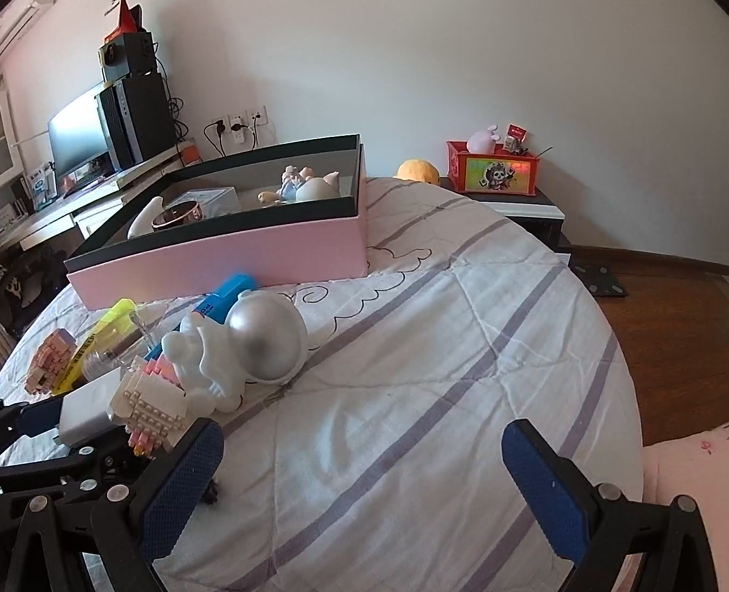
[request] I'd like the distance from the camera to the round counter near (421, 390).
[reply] about 14.9 cm
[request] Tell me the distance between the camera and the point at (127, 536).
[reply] about 4.2 cm
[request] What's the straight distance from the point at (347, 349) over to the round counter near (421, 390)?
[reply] about 4.7 cm
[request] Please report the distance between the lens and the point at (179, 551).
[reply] about 9.0 cm
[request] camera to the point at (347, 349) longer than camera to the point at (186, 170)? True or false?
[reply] false
